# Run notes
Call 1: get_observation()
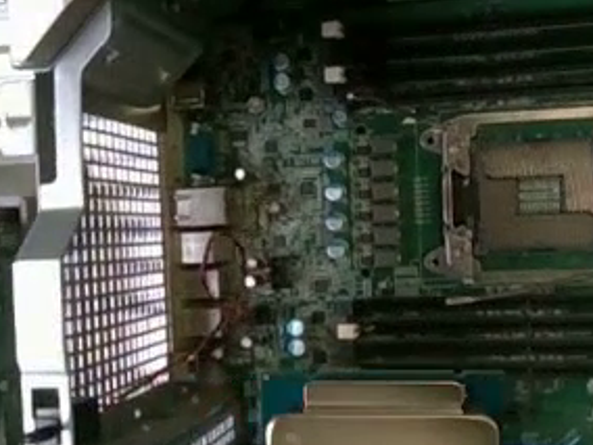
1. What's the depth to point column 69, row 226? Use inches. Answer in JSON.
{"answer_in": 10.4}
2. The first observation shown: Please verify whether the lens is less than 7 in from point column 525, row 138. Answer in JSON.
{"answer": false}
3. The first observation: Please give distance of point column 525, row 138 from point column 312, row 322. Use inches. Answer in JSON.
{"answer_in": 5.1}
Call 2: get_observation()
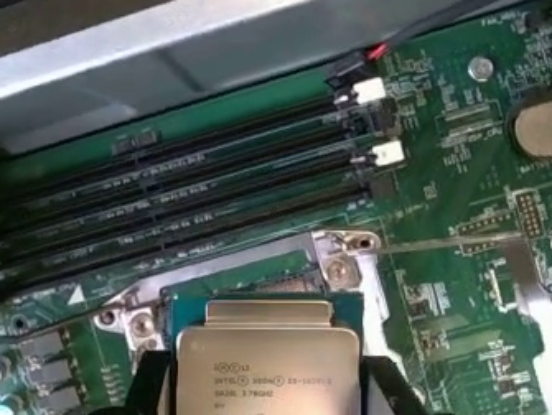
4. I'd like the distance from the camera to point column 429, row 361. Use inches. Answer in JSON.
{"answer_in": 9.0}
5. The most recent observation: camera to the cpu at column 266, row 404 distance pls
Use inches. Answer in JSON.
{"answer_in": 5.3}
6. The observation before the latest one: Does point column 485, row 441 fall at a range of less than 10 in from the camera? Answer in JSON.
{"answer": true}
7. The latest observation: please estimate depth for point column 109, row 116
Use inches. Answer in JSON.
{"answer_in": 8.0}
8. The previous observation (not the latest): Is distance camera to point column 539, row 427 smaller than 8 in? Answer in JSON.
{"answer": false}
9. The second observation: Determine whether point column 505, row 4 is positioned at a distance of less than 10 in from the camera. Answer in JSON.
{"answer": true}
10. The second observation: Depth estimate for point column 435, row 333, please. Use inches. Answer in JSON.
{"answer_in": 9.0}
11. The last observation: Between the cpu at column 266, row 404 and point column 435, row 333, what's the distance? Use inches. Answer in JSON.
{"answer_in": 4.3}
